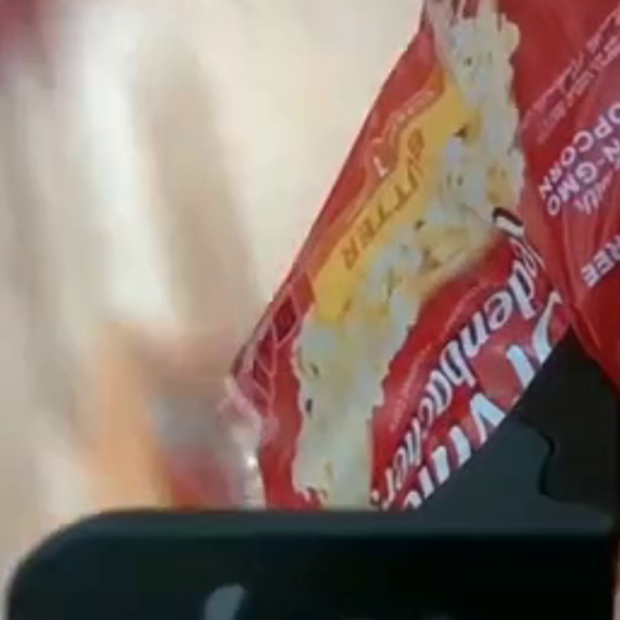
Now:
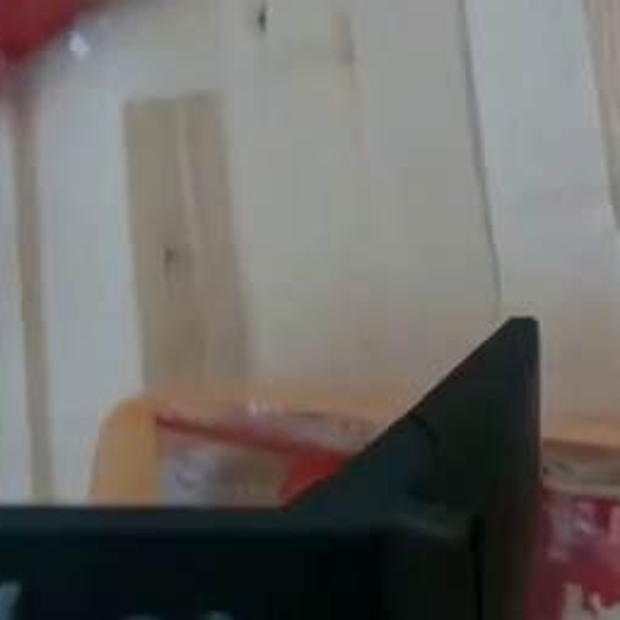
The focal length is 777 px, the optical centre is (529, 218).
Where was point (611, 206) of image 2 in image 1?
hidden
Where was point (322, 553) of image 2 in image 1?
on the gripper
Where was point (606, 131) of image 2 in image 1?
hidden
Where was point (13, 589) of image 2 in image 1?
on the gripper
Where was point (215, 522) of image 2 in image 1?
on the gripper
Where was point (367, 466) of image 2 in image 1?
on the gripper
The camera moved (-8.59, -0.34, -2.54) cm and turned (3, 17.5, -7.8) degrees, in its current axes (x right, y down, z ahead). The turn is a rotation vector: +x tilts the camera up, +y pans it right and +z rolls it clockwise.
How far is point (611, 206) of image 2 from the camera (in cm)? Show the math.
In image 1: hidden, so can't triangulate
Estimated depth: about 28.1 cm
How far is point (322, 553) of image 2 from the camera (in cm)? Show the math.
In image 1: it moves with the camera, so can't triangulate
Estimated depth: about 3.4 cm
